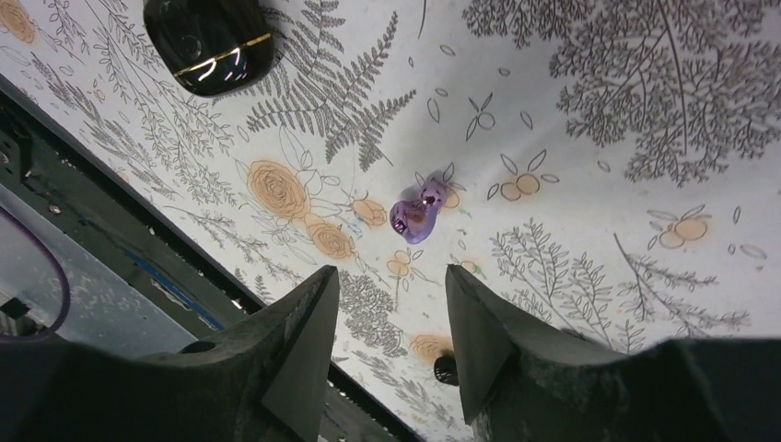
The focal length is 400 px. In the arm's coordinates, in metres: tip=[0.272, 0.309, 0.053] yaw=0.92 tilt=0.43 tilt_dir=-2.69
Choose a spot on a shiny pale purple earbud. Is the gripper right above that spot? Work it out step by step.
Shiny pale purple earbud: at (413, 214)
Going straight down, the gripper lands at: (425, 217)
Offset right in the image ≈ -0.005 m
Offset up in the image ≈ 0.000 m
Image right, in the arm's axes = (cos(yaw), sin(yaw)) = (cos(0.92), sin(0.92)) = (0.606, 0.796)
Image up, in the arm's axes = (-sin(yaw), cos(yaw)) = (-0.796, 0.606)
Move = offset right * image right + offset up * image up = -0.005 * (0.606, 0.796) + 0.000 * (-0.796, 0.606) = (-0.003, -0.004) m
Goal = tip + move = (0.272, 0.309) + (-0.003, -0.004) = (0.269, 0.305) m
Length of the move = sqrt((-0.003)^2 + (-0.004)^2) = 0.005 m
Lined up (within 0.02 m)? 0.005 < 0.02, so yes
